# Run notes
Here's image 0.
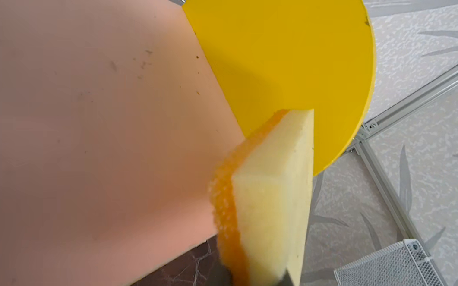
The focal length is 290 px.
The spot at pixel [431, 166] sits 67.6 cm from the camera.
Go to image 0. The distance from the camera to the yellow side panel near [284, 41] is 22.7 cm.
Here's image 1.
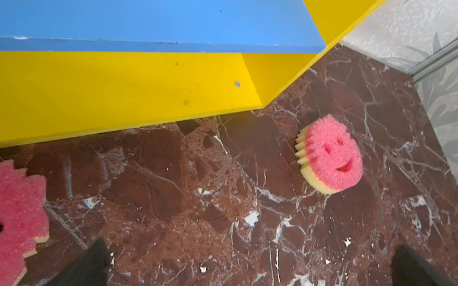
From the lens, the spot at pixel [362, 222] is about 44.7 cm away.
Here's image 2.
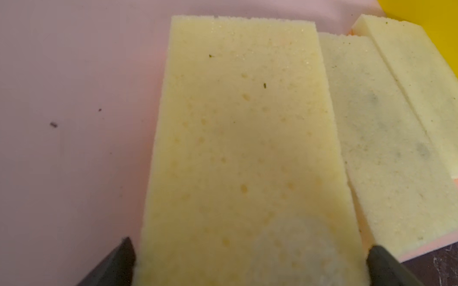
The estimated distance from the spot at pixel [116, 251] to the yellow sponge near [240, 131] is 5.2 cm.
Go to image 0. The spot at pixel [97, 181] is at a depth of 14.2 cm.
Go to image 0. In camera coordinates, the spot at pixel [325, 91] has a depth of 21.2 cm.
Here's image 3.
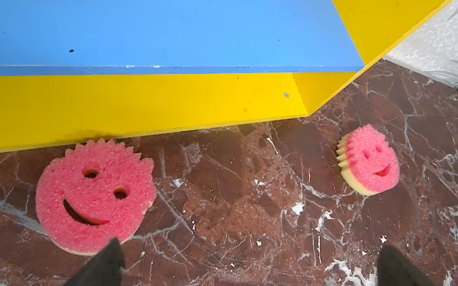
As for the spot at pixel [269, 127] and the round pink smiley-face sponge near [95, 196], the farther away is the spot at pixel [269, 127].
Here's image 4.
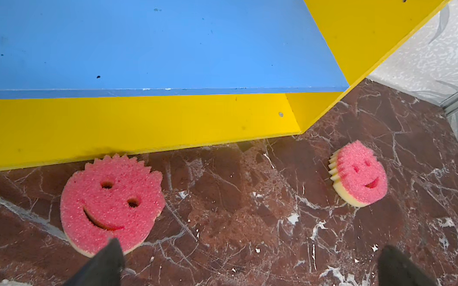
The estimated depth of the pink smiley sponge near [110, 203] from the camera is 33.3 cm.
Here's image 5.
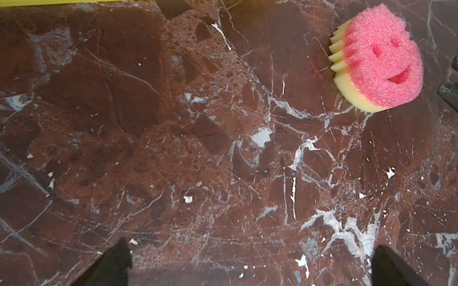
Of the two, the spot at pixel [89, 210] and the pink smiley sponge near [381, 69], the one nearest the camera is the spot at pixel [89, 210].
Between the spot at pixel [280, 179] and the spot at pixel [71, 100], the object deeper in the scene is the spot at pixel [280, 179].
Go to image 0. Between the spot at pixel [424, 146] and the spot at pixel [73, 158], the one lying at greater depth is the spot at pixel [424, 146].
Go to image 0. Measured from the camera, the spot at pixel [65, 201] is 12.9 cm away.
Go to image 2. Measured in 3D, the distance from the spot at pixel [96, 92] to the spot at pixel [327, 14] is 18.1 cm.
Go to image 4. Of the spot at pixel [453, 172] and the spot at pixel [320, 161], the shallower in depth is the spot at pixel [320, 161].
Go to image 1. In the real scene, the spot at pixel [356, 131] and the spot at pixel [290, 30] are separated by 30.9 cm, point to point.
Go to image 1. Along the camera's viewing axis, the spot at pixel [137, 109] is 32.5 cm out.
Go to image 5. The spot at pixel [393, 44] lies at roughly 29.5 cm from the camera.
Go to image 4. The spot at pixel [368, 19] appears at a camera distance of 37.8 cm.
